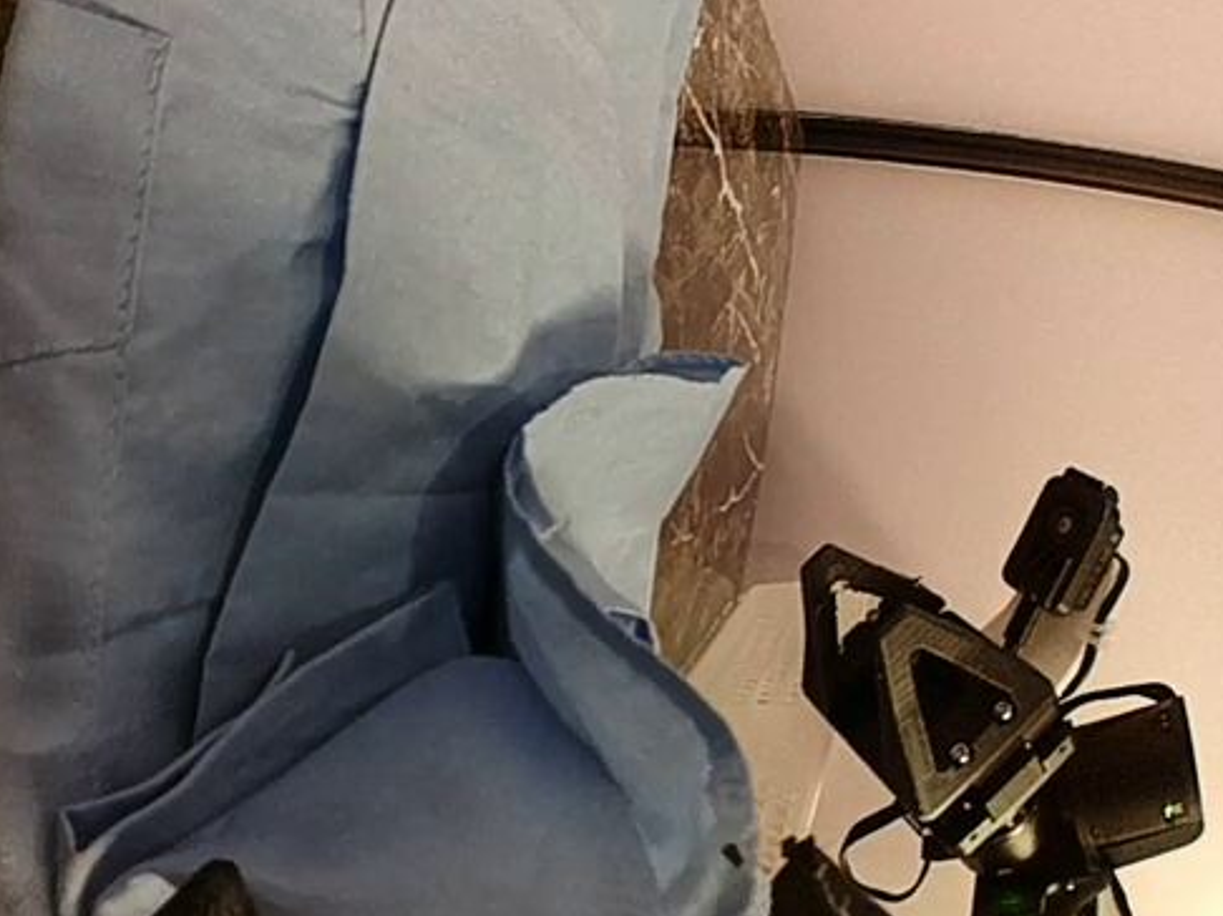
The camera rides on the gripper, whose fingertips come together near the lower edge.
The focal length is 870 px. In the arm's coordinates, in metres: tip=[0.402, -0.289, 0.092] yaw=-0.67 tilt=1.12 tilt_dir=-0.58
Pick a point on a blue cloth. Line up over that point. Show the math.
Blue cloth: pixel (333, 451)
Spot straight below the gripper: (134, 741)
Error right in the image ≈ 0.051 m
Error up in the image ≈ 0.030 m
Image right, in the arm's axes = (cos(yaw), sin(yaw)) = (cos(-0.67), sin(-0.67)) = (0.784, -0.621)
Image up, in the arm's axes = (-sin(yaw), cos(yaw)) = (0.621, 0.784)
Move = error right × image right + error up × image up = 0.051 × (0.784, -0.621) + 0.030 × (0.621, 0.784) = (0.059, -0.008) m
Target = tip + move = (0.402, -0.289) + (0.059, -0.008) = (0.461, -0.297) m
Length of the move = √(0.059² + (-0.008)²) = 0.060 m
Already lined up (within 0.02 m)? 0.060 ≥ 0.02, so no
